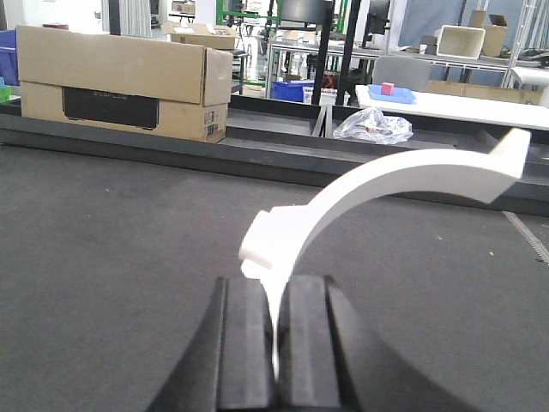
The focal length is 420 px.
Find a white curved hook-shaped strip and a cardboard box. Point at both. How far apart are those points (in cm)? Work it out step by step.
White curved hook-shaped strip: pixel (280, 233), depth ~ 14.9 cm
Cardboard box: pixel (101, 81), depth ~ 102.2 cm
Offset in the image plane ~ 49.6 cm
Depth offset = 102.2 - 14.9 = 87.3 cm
Distance = sqrt(offset in the image plane**2 + depth offset**2) = sqrt(49.6**2 + 87.3**2) = 100.4 cm
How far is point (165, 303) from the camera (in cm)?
60.6
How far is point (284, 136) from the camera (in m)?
1.229
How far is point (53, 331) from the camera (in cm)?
54.1
